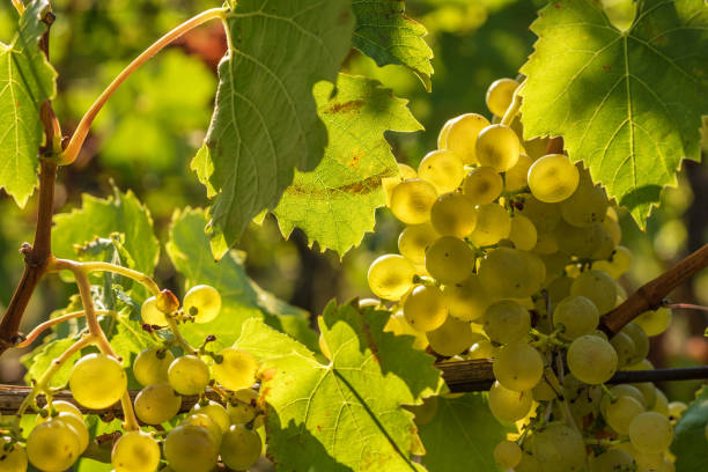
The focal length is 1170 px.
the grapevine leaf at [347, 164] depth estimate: 0.333 m
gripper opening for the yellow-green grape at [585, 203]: 0.016 m
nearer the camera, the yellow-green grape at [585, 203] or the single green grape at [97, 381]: the single green grape
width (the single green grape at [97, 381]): 0.014 m
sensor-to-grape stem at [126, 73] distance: 0.311 m
